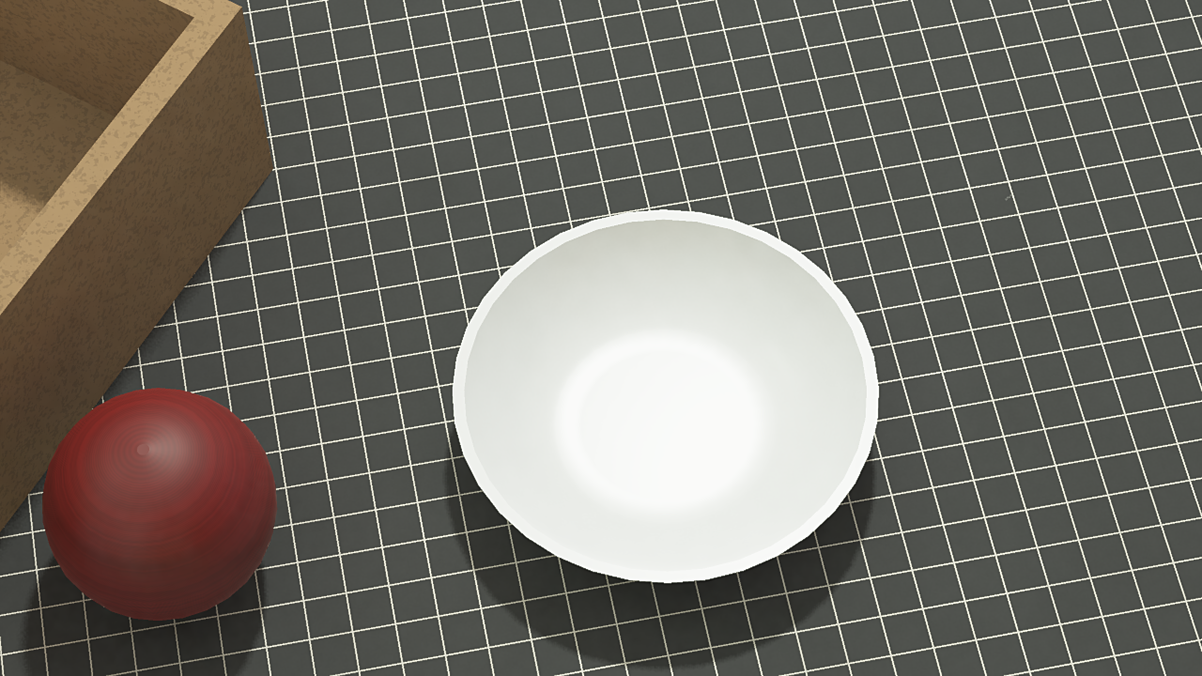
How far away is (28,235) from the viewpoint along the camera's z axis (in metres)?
0.706

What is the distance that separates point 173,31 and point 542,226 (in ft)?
0.379

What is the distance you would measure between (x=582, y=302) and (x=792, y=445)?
0.069m

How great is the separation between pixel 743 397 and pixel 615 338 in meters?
0.038

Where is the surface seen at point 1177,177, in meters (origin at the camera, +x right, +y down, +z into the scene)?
(0.160, -0.044, 0.801)

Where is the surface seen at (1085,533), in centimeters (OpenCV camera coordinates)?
(12.5, 5.1, 74.6)

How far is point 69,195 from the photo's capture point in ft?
2.336

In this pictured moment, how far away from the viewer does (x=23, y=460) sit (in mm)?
743

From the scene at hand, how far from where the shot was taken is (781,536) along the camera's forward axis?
0.724 m

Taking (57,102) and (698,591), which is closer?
(698,591)

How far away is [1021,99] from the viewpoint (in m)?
0.815

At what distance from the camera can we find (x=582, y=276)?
0.771 m

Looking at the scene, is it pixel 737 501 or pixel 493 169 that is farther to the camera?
pixel 493 169

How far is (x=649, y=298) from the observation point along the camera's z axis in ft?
2.542

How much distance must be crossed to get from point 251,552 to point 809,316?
6.35 inches

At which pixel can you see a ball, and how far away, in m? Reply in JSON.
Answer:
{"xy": [159, 504], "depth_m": 0.692}

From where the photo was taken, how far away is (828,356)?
0.757 metres
